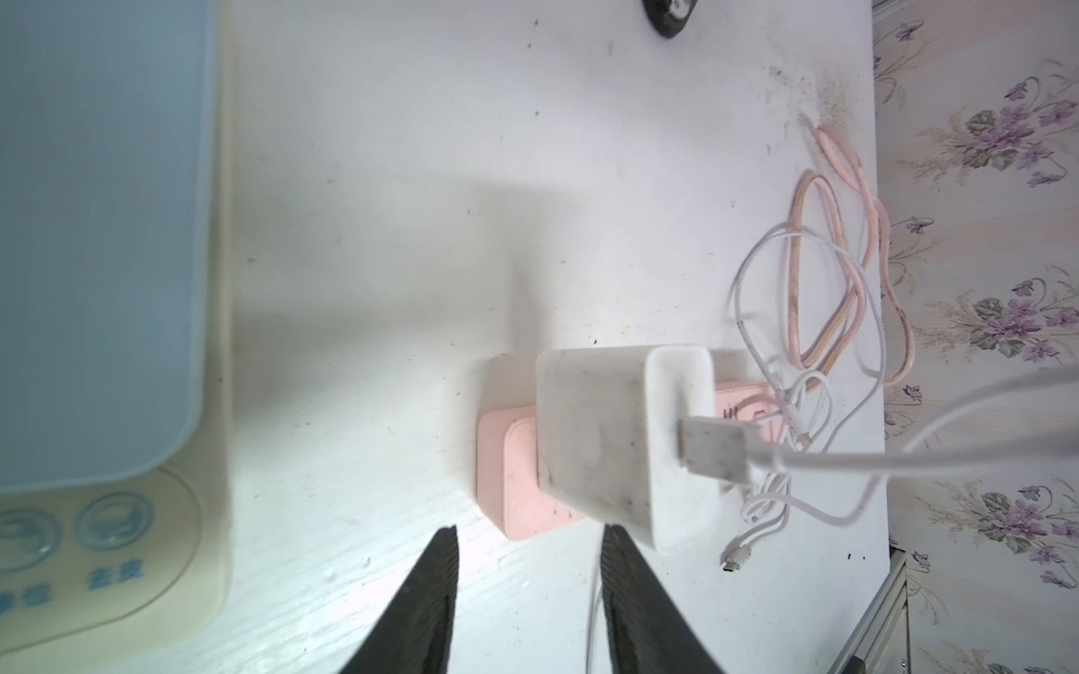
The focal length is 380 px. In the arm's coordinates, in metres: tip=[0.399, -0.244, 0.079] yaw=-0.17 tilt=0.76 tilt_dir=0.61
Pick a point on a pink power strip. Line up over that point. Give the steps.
Pink power strip: pixel (502, 472)
Going straight down, the gripper lands at: (436, 471)
Offset right in the image ≈ 0.017 m
Offset up in the image ≈ 0.004 m
Image right, in the arm's axes = (cos(yaw), sin(yaw)) = (cos(-0.17), sin(-0.17)) = (0.986, -0.169)
Image up, in the arm's axes = (-sin(yaw), cos(yaw)) = (0.169, 0.986)
Move = offset right × image right + offset up × image up = 0.017 × (0.986, -0.169) + 0.004 × (0.169, 0.986) = (0.017, 0.001) m
New position = tip + move = (0.399, -0.244) + (0.017, 0.001) = (0.416, -0.243) m
Length of the move = √(0.017² + 0.001²) = 0.017 m
Already lined up (within 0.02 m)? 0.017 < 0.02, so yes
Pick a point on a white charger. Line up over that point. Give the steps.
White charger: pixel (607, 443)
Going straight down, the gripper lands at: (436, 471)
Offset right in the image ≈ 0.027 m
Offset up in the image ≈ 0.020 m
Image right, in the arm's axes = (cos(yaw), sin(yaw)) = (cos(-0.17), sin(-0.17)) = (0.986, -0.169)
Image up, in the arm's axes = (-sin(yaw), cos(yaw)) = (0.169, 0.986)
Move = offset right × image right + offset up × image up = 0.027 × (0.986, -0.169) + 0.020 × (0.169, 0.986) = (0.030, 0.015) m
New position = tip + move = (0.399, -0.244) + (0.030, 0.015) = (0.429, -0.229) m
Length of the move = √(0.030² + 0.015²) = 0.034 m
Already lined up (within 0.02 m)? 0.034 ≥ 0.02, so no
